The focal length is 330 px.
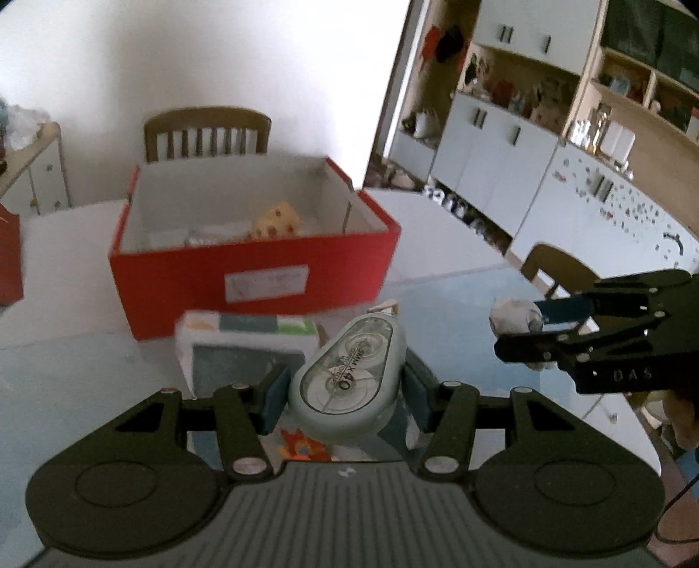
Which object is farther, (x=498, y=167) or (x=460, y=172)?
(x=460, y=172)

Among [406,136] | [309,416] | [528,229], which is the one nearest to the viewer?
[309,416]

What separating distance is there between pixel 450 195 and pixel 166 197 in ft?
8.298

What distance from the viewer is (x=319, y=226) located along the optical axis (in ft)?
1.659

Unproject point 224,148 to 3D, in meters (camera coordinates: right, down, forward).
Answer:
(-0.442, -0.520, 1.064)

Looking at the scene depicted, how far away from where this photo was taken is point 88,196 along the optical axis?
0.913 meters

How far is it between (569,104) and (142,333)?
2.569 meters

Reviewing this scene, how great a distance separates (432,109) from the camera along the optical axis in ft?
8.631

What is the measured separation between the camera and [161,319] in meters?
0.276

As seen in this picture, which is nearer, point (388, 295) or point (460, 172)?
point (388, 295)

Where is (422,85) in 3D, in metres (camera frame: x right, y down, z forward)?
(0.734, -1.929, 2.593)

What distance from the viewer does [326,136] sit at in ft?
4.079

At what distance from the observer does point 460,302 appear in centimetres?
43.8

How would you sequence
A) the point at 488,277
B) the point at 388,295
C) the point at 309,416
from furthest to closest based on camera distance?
1. the point at 488,277
2. the point at 388,295
3. the point at 309,416

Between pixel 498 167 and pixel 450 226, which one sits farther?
pixel 498 167

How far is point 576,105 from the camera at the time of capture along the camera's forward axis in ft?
4.537

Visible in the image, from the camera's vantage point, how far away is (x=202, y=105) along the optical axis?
935 millimetres

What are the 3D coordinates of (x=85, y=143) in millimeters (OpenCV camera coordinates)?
(-907, -513, 786)

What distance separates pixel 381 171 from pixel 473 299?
267.5 cm

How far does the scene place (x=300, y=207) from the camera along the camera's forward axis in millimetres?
499

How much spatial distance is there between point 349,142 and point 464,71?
158.2 centimetres

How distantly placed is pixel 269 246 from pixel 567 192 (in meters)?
2.027

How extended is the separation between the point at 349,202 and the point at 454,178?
232.1 centimetres
